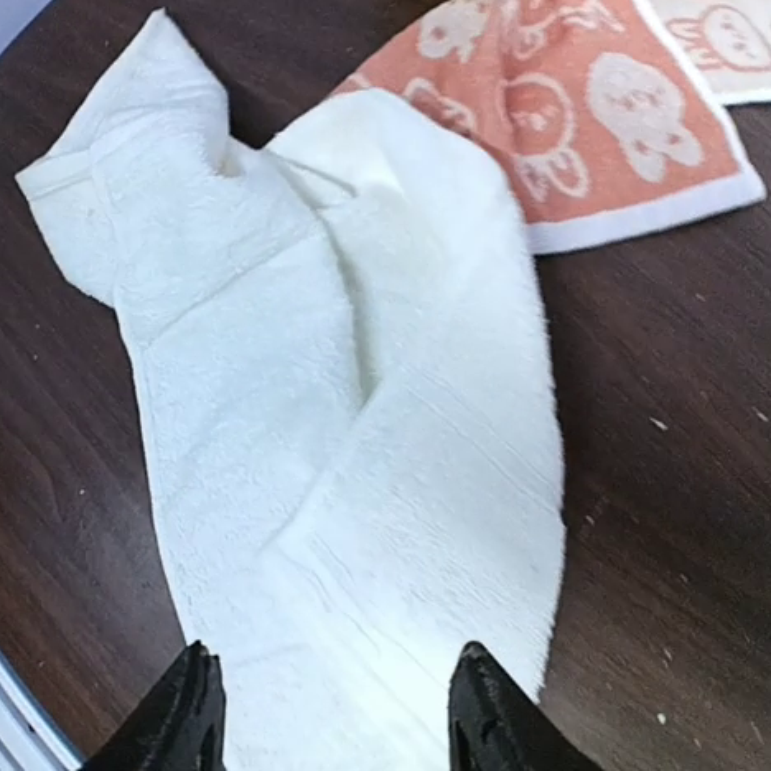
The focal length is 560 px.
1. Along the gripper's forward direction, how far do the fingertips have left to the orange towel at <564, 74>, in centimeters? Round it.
Around 18 centimeters forward.
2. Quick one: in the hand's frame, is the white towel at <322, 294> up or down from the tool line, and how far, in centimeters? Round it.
Move the gripper 3 centimeters up.
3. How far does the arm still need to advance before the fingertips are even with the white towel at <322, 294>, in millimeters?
Around 139 millimeters to go.
